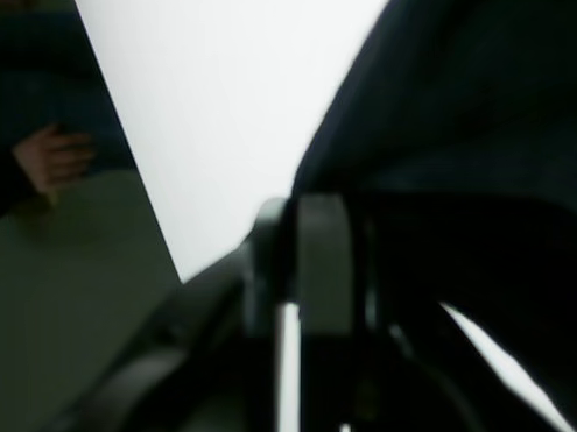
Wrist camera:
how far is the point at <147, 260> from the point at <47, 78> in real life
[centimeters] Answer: around 103.7 cm
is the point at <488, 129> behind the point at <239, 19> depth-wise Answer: no
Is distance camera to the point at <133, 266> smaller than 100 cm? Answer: no
